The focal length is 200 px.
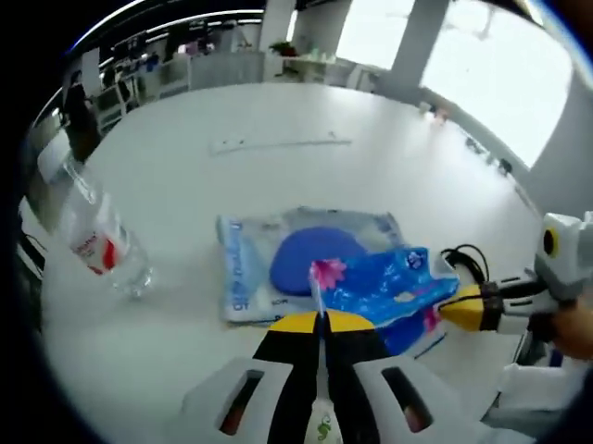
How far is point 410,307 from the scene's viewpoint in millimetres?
139

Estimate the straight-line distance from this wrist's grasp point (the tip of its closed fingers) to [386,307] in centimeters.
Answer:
6.1

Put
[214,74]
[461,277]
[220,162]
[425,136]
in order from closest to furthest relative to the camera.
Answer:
1. [461,277]
2. [220,162]
3. [425,136]
4. [214,74]

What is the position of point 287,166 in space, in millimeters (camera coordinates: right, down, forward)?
(-46, -100, 308)

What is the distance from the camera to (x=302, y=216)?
0.23 m

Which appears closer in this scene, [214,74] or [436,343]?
[436,343]

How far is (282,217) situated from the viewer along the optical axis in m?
0.22

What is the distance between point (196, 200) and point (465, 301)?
1.103 feet

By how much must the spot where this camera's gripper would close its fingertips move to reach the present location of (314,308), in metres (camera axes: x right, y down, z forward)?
(0.001, 0.026, 0.050)

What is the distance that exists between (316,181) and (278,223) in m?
0.11

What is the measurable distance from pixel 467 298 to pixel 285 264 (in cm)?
18.5

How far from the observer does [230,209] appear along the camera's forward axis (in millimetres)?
233

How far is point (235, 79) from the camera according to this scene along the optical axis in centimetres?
81.4

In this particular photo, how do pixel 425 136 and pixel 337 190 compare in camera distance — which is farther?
pixel 425 136

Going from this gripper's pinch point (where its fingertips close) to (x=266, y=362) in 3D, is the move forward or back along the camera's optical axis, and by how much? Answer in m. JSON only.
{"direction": "back", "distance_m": 0.063}

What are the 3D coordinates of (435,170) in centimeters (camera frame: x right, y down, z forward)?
(30.7, -14.7, 42.7)

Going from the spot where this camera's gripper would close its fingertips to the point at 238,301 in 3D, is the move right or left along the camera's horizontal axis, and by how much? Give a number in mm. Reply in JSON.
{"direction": "left", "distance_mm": 67}

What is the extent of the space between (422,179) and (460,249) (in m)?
0.18

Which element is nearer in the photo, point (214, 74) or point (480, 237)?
point (480, 237)

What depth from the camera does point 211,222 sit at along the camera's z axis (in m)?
0.22

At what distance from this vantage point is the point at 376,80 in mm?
2154

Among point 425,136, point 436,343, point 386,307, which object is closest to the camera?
point 386,307

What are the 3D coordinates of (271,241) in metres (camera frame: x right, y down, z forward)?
(-0.047, 0.015, 0.202)

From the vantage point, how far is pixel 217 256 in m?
0.19

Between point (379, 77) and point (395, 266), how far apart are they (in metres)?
3.07

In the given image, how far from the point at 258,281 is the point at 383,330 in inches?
4.65

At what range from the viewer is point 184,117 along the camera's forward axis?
0.39 meters
